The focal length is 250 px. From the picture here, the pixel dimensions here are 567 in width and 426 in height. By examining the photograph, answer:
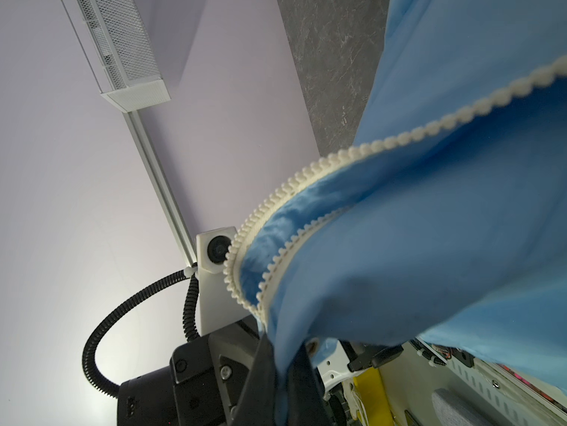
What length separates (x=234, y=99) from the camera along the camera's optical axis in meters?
0.600

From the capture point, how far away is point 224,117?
60.2 cm

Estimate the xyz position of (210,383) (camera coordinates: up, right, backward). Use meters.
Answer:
(-0.106, -0.049, -0.173)

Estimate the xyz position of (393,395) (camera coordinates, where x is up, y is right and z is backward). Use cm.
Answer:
(-48.2, 30.9, -74.1)

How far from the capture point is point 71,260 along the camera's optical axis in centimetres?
57.5

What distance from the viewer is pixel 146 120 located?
22.20 inches

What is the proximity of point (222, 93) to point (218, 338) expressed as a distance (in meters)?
0.555

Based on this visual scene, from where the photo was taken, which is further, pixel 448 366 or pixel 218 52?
pixel 218 52

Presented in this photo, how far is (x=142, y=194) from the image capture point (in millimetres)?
585

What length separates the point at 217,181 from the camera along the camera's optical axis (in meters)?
0.623

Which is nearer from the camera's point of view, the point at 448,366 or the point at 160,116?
the point at 448,366

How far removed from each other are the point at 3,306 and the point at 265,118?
713mm

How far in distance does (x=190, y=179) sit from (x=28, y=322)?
0.473 metres

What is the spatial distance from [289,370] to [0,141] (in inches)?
29.50

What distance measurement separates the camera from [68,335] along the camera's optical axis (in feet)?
1.973

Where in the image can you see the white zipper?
(344, 157)

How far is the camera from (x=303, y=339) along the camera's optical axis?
3.29 inches

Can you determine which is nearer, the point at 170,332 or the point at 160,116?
the point at 160,116
